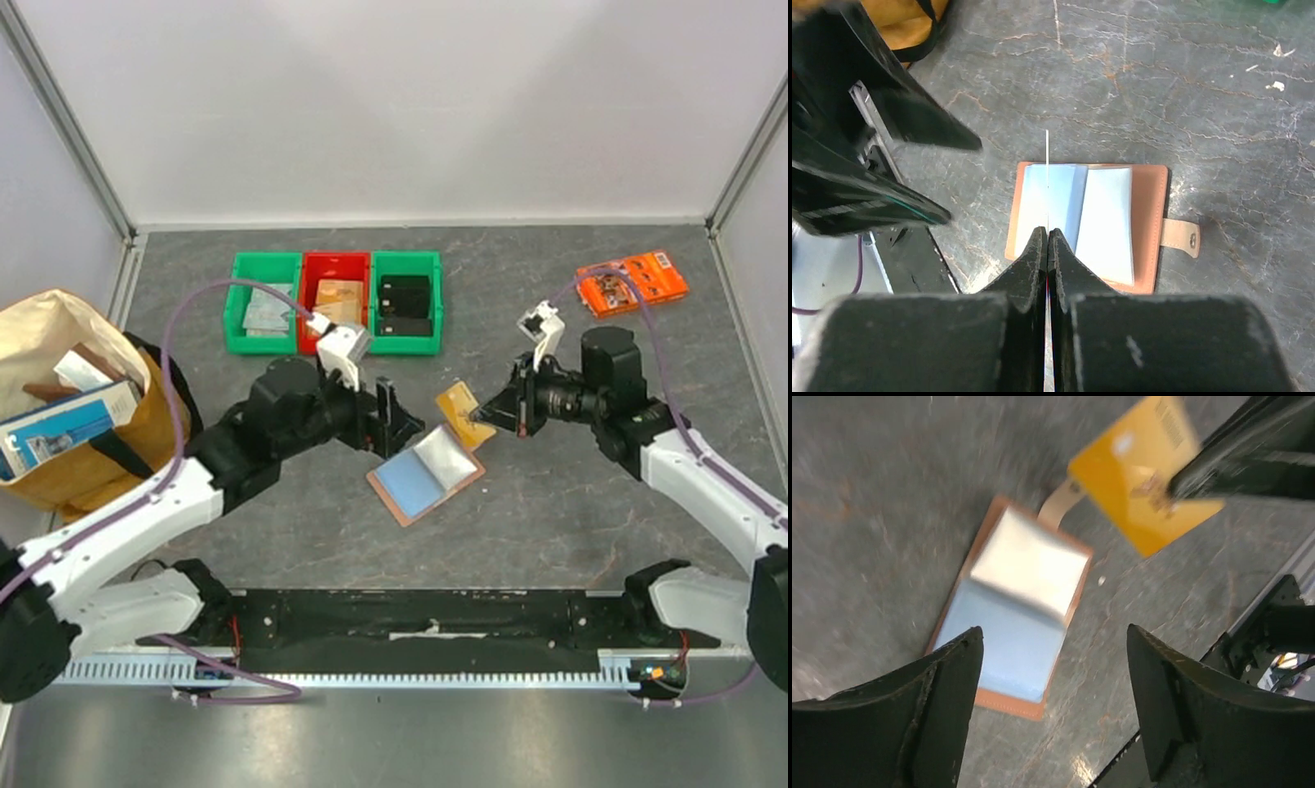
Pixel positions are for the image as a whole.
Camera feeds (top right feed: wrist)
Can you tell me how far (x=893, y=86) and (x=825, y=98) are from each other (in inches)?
1.59

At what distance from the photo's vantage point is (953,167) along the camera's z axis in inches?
16.95

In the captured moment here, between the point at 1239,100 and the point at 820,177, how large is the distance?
0.277 metres

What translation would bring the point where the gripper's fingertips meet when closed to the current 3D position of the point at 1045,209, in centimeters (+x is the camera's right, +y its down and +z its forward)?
(-0.4, -0.6, 16.2)

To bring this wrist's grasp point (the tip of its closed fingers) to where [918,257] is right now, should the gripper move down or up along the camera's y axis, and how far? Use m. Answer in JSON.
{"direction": "down", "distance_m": 0.067}

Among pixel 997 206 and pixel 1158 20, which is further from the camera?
pixel 997 206

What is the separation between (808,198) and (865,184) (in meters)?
0.041

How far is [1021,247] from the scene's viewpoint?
0.329 meters

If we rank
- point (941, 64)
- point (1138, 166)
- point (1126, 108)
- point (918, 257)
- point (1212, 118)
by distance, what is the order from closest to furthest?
point (1212, 118) < point (1138, 166) < point (1126, 108) < point (918, 257) < point (941, 64)

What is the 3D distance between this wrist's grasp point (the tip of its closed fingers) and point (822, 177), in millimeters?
129

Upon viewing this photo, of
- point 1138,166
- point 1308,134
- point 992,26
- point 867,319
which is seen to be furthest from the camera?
point 992,26

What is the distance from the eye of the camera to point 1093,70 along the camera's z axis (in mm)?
312

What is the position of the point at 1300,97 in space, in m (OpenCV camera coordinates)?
(0.164, -0.066, 0.210)

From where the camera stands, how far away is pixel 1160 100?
0.267m

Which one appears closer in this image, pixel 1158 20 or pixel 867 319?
pixel 867 319

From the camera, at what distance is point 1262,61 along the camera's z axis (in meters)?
0.226

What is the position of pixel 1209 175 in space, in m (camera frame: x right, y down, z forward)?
(0.117, -0.016, 0.237)

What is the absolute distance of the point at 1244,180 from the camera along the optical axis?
0.732 ft

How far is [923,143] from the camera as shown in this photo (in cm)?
25.1

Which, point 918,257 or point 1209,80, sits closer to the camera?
point 1209,80

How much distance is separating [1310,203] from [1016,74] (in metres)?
0.311

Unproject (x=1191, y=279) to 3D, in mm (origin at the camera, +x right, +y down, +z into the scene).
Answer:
(103, 61, 235)

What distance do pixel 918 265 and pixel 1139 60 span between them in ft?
1.241

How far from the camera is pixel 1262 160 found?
218 millimetres

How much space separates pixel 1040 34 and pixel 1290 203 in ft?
0.982

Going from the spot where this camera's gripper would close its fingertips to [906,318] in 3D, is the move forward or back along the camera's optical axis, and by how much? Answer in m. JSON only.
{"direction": "back", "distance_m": 0.117}

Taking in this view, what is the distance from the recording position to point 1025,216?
327mm
